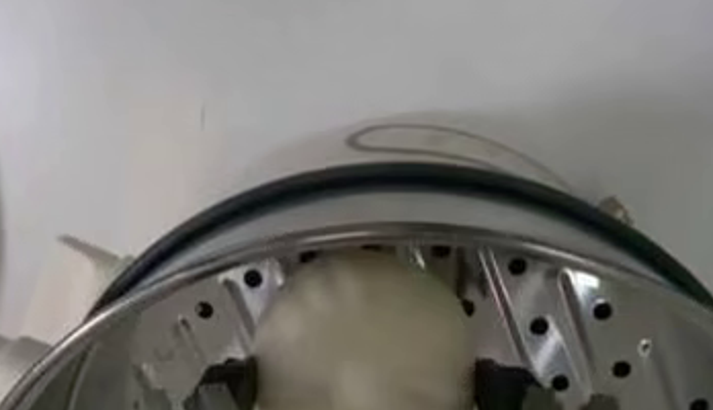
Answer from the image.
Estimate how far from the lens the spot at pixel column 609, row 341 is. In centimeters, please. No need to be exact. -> Approximately 25 cm.
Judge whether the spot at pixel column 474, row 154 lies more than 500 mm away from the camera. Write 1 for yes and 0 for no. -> 0
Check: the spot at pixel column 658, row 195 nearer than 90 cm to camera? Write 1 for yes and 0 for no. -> 1
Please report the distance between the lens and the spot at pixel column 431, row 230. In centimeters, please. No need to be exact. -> The spot at pixel column 431, row 230 sits about 20 cm away.
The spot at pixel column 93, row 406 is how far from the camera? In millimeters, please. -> I'd estimate 262 mm.
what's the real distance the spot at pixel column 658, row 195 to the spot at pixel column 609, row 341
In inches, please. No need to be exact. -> Looks like 7 in.
